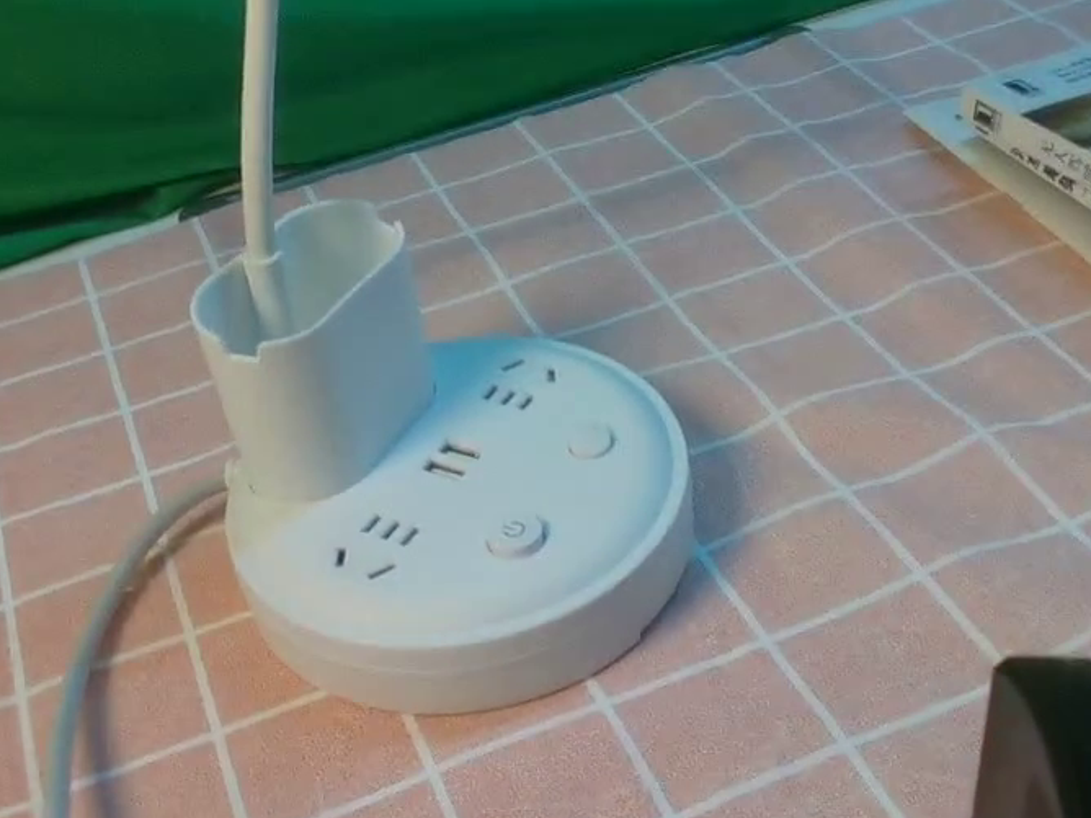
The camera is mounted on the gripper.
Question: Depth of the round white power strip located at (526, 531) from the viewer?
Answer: ~40.2 centimeters

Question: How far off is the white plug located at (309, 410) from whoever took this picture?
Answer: ~40.8 centimeters

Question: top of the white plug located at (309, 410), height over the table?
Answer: ~8.8 centimeters

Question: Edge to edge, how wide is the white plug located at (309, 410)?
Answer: ~6.5 centimeters

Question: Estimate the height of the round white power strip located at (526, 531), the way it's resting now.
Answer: ~3.4 centimeters

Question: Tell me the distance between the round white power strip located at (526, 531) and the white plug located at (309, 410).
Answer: ~6.9 centimeters

